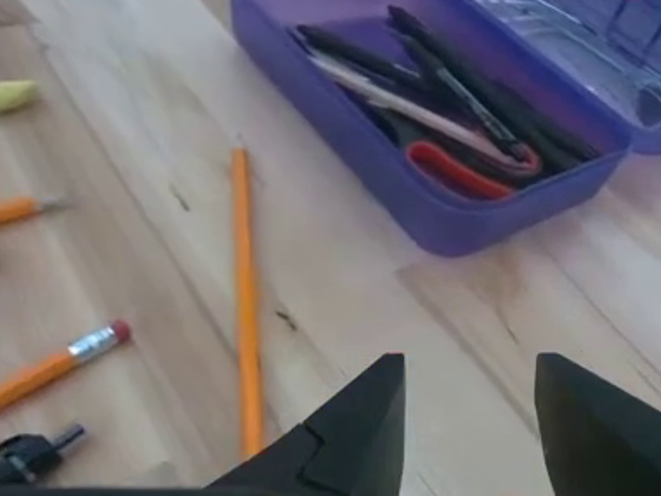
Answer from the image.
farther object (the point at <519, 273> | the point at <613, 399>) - the point at <519, 273>
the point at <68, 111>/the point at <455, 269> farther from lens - the point at <68, 111>
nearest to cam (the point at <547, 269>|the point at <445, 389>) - the point at <445, 389>
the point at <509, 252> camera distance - 263 mm
